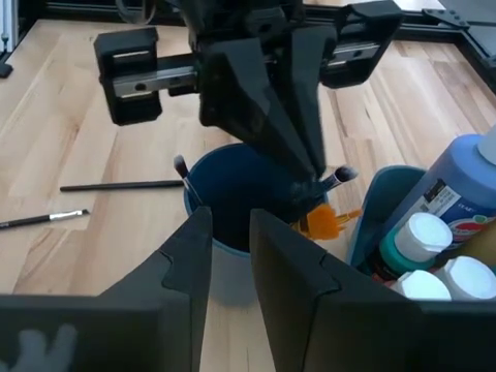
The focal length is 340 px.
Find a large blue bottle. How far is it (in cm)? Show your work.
Location: (481, 176)
Edge pixels: (439, 158), (486, 223)
Size in pixels = √((486 − 439)² + (223 − 158)²) = 80 px
Real size ≈ 4.9 cm
Distance = focal length × real size / size in pixels = 340 × 4.9 / 80 = 20.8 cm
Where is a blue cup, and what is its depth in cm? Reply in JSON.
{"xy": [242, 184], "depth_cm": 23.6}
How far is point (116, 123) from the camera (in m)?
0.20
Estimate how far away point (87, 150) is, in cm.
38.3
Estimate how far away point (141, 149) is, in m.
0.39
